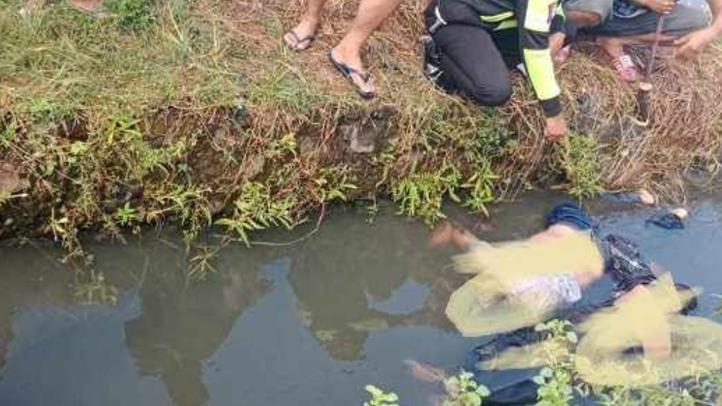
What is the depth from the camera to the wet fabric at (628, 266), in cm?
432.0
